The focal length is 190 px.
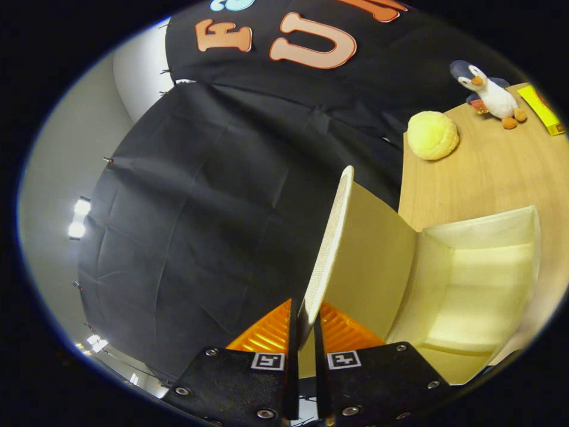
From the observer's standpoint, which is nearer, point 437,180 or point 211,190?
point 437,180

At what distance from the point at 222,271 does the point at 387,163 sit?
1058 millimetres

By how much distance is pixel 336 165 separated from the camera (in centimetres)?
93.5

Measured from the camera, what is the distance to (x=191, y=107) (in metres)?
0.837

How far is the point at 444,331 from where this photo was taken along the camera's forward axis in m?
0.214

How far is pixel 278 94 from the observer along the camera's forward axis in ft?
2.822

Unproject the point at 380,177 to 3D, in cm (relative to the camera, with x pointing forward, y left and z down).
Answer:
(97.9, -53.4, -23.7)

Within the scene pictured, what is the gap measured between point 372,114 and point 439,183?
65.3cm

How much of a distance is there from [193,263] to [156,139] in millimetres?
739

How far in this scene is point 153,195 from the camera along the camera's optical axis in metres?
0.735

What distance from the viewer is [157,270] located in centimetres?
67.9

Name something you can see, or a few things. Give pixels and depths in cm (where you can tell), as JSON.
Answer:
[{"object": "box lid", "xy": [331, 237]}, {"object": "open storage box", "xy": [479, 284]}, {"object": "toy penguin", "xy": [491, 93]}, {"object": "wooden table", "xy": [508, 172]}, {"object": "yellow ball", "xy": [432, 135], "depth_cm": 38.4}]

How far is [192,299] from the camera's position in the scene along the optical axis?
26.92 inches

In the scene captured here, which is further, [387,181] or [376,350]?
[387,181]

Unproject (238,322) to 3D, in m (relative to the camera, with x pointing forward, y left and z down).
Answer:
(0.701, 0.211, 0.533)

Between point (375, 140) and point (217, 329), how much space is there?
4.400ft

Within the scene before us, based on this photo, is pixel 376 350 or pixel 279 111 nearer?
pixel 376 350

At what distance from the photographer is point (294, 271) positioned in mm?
793
